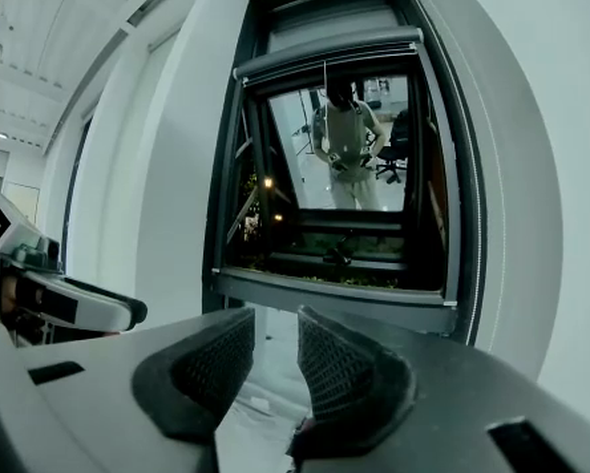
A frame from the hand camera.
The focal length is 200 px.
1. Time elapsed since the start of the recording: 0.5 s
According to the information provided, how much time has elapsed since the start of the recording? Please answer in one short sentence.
The time elapsed since the start of the recording is 0.5 s.
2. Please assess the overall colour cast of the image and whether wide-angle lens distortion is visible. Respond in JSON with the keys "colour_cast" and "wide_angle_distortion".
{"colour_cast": "cool, greenish", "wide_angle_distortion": true}
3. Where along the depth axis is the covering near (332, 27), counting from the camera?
744mm
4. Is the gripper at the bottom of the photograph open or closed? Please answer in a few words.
It is open.
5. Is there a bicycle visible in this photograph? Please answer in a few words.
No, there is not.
